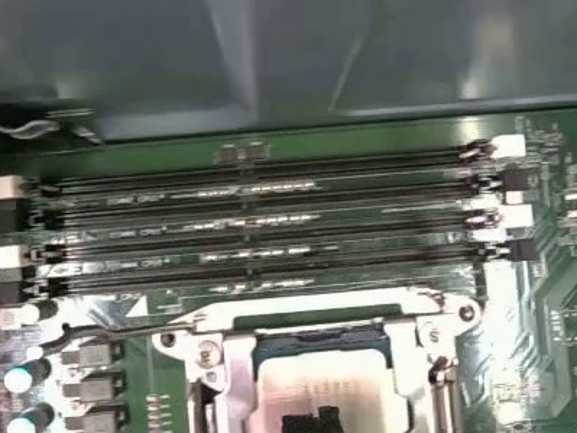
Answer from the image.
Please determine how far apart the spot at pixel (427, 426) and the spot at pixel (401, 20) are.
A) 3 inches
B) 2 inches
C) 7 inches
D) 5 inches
D

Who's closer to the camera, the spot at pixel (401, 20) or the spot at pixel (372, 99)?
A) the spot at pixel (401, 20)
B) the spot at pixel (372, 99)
A

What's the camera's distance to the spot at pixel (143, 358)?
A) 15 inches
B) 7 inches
B

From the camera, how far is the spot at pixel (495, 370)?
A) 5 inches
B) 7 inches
B

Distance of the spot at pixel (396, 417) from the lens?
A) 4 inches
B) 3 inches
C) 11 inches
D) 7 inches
D

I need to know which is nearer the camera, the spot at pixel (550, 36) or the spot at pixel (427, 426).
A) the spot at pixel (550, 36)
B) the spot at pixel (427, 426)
A

